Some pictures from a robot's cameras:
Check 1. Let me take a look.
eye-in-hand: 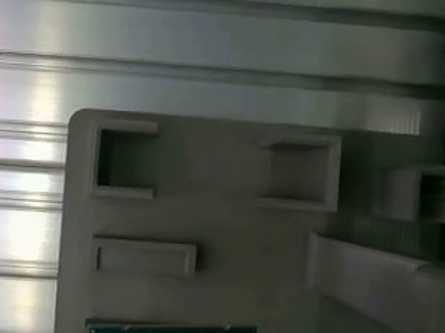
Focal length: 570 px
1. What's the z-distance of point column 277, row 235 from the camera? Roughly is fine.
around 0.33 m
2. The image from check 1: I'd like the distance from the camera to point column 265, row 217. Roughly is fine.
around 0.33 m
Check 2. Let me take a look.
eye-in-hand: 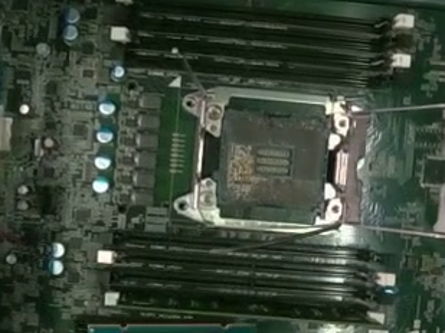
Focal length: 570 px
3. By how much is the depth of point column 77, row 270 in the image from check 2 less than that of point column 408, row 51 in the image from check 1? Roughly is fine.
0.05 m
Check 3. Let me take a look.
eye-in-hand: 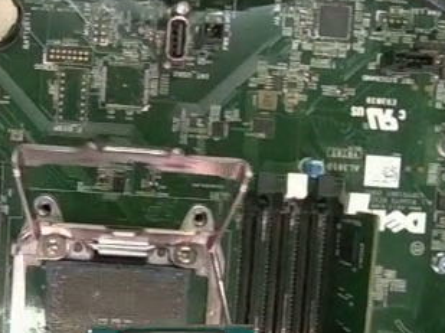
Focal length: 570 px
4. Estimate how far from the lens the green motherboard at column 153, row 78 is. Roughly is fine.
around 0.21 m
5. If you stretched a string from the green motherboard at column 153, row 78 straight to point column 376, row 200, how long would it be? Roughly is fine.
around 0.09 m
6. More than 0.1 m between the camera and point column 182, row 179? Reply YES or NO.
YES
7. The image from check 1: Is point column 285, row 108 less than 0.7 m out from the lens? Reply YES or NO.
YES
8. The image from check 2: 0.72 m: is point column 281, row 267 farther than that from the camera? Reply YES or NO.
NO
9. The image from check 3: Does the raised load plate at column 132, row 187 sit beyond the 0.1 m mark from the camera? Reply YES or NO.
YES
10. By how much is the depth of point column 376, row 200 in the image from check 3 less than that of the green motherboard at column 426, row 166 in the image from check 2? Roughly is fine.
0.11 m
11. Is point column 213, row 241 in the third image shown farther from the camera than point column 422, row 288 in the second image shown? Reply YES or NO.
NO
